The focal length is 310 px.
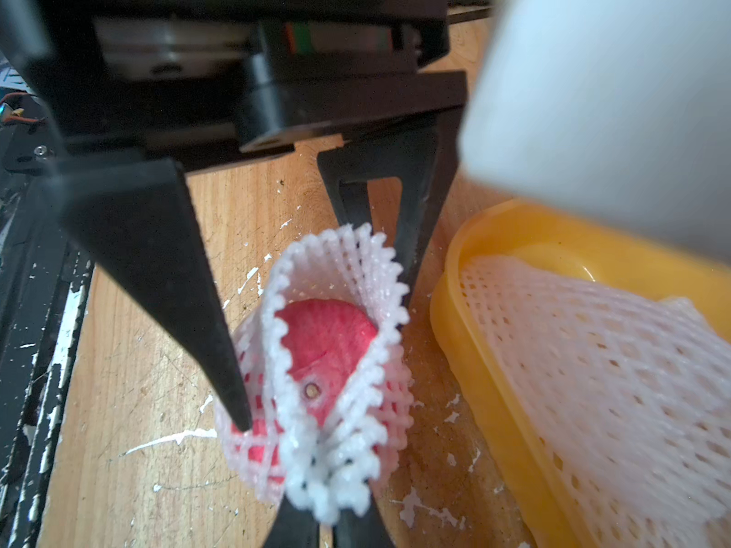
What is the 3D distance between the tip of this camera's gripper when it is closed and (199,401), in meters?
0.128

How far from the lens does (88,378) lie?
0.173 metres

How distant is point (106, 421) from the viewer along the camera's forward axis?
166 millimetres

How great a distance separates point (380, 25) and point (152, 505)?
0.227m

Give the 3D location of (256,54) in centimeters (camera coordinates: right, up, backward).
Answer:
(-2.3, 4.2, -5.9)

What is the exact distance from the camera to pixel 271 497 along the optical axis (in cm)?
9.8

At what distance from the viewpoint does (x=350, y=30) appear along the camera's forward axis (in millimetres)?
71

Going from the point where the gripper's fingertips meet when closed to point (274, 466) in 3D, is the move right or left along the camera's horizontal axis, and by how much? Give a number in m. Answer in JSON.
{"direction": "left", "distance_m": 0.018}

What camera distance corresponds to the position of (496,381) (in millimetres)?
151

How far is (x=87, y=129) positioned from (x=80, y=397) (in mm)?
196

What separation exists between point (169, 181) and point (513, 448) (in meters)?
0.176

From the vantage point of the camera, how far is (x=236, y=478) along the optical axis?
168 millimetres

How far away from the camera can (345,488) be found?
6.8 cm

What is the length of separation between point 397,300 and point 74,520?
20.3 centimetres

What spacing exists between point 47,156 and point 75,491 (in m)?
0.242

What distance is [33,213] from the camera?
0.688 feet

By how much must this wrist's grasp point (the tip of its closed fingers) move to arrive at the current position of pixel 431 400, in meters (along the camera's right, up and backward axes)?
(0.052, -0.027, -0.111)

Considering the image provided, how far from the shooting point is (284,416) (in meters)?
0.082

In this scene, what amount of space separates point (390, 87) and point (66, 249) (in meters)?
0.265

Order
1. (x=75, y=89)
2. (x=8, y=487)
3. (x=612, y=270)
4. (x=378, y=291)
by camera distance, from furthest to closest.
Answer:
(x=612, y=270)
(x=8, y=487)
(x=378, y=291)
(x=75, y=89)

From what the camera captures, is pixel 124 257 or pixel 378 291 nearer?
pixel 124 257

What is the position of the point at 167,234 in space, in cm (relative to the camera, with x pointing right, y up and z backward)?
(-4.0, 0.8, -5.8)

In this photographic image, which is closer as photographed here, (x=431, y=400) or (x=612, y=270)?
(x=431, y=400)

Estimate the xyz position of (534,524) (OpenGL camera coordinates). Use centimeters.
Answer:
(8.3, -11.7, -16.9)

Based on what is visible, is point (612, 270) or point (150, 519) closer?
point (150, 519)

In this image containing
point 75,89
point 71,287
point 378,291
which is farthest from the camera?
point 71,287

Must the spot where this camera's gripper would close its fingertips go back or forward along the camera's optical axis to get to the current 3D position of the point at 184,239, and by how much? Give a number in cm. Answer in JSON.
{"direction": "back", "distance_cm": 3.5}
